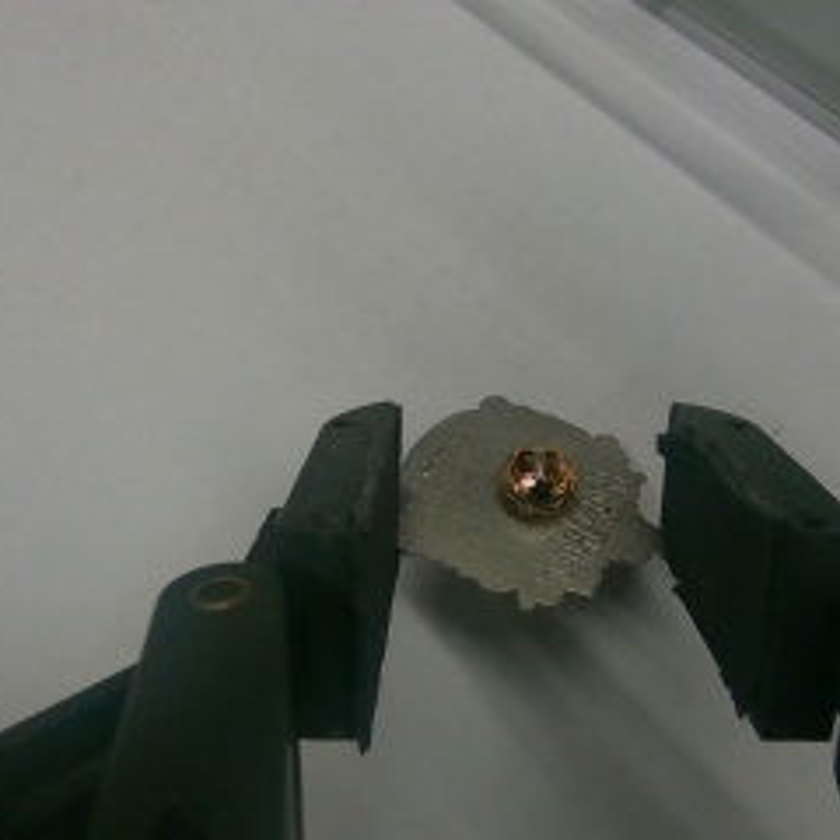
> open gripper how much for the small metal pin badge at (519,481)?
2.2 cm
> What's the camera's distance to the small metal pin badge at (519,481)?
9.3 cm
> Need the small metal pin badge at (519,481)'s length.
3.2 cm
